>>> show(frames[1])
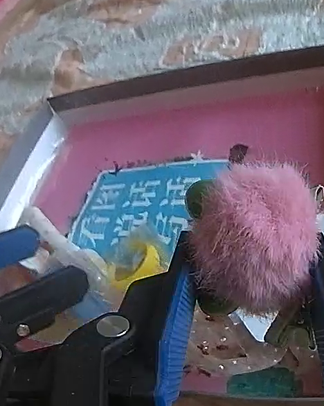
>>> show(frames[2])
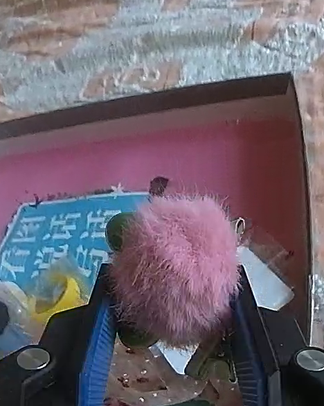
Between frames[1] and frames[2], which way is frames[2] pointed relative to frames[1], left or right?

right

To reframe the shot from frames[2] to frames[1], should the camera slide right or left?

left

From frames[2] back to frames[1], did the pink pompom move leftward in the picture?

no

